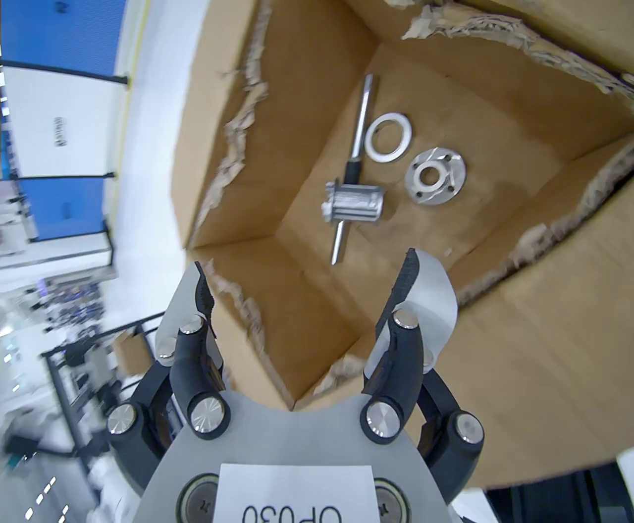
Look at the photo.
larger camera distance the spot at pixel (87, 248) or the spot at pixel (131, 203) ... the spot at pixel (87, 248)
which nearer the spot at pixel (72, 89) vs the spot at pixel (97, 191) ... the spot at pixel (72, 89)
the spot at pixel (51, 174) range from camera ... 2.7 meters
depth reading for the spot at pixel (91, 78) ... 2.1 meters
